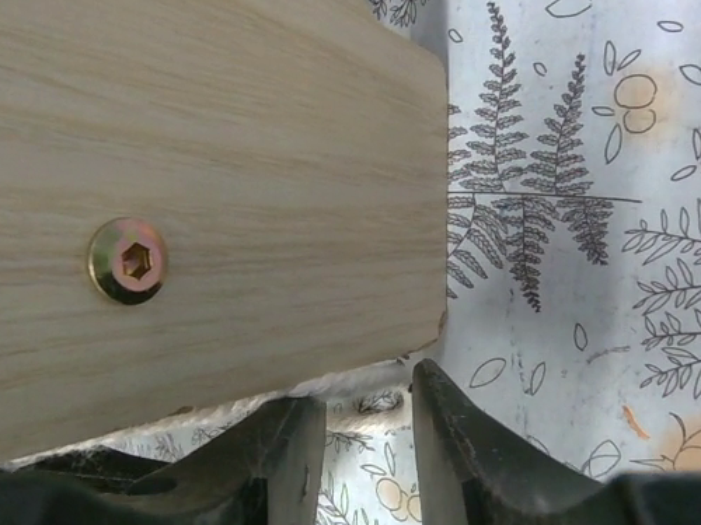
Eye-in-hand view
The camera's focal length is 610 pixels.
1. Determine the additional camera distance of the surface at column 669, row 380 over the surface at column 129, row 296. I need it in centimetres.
Around 4.7 cm
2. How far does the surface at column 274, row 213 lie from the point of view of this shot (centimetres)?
Around 10.8 cm
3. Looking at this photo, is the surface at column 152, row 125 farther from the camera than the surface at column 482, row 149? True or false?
False
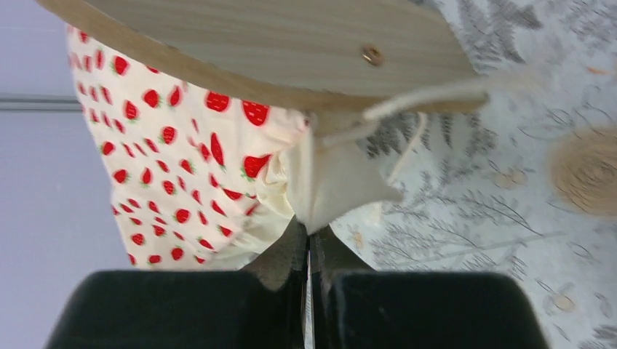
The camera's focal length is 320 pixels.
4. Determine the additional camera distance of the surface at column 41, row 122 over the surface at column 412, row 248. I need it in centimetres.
Around 42.1 cm
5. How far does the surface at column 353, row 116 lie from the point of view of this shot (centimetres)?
Around 14.3 cm
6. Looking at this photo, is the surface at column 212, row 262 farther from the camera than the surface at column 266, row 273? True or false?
True
